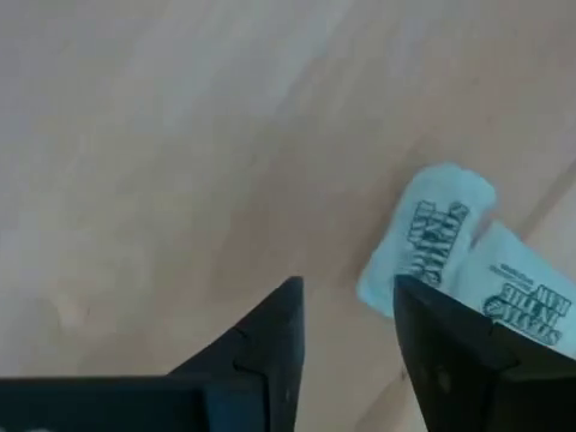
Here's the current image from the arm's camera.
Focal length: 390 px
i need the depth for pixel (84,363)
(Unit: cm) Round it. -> 13 cm
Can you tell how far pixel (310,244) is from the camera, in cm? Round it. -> 13 cm
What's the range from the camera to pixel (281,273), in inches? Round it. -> 5 in
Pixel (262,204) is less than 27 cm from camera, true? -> yes
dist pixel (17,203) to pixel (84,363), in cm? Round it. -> 6 cm
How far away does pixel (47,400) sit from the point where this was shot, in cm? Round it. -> 4 cm
